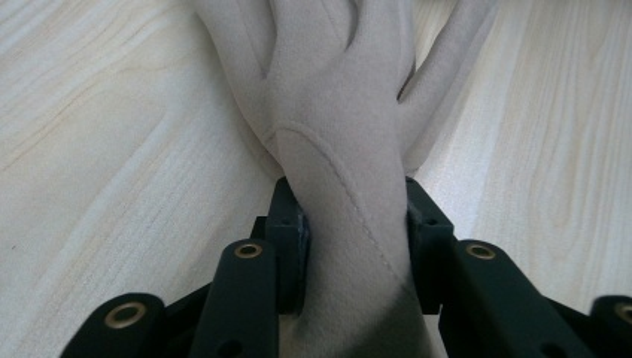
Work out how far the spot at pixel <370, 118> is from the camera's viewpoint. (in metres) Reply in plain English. In camera coordinates, the spot at pixel <370, 118> has a depth of 0.087 metres.
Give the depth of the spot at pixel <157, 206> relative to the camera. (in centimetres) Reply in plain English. The spot at pixel <157, 206> appears at a camera distance of 11.0 centimetres.
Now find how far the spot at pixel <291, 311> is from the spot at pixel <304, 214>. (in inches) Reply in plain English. The direct distance between the spot at pixel <304, 214> and the spot at pixel <291, 311> works out to 0.9 inches.
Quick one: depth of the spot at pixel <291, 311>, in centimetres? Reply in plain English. The spot at pixel <291, 311> sits 7.7 centimetres from the camera.
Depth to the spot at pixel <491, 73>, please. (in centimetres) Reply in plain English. Relative to the camera, the spot at pixel <491, 73> sits at a depth of 15.8 centimetres.
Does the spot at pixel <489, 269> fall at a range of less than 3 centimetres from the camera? No
